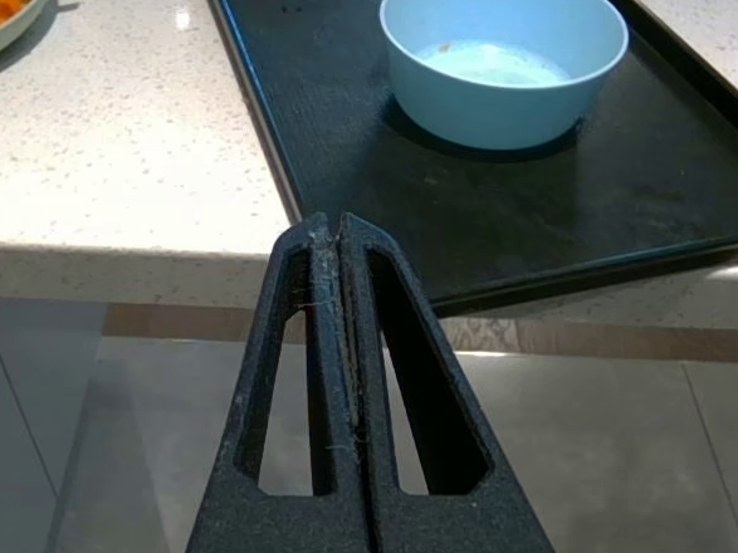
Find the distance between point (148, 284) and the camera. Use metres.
0.373 metres
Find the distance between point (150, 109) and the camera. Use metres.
0.433 metres
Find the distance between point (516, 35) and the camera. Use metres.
0.470 metres
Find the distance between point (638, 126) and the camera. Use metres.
0.448 metres
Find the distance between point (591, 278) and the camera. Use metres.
0.362 metres
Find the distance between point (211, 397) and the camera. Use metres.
1.272 metres
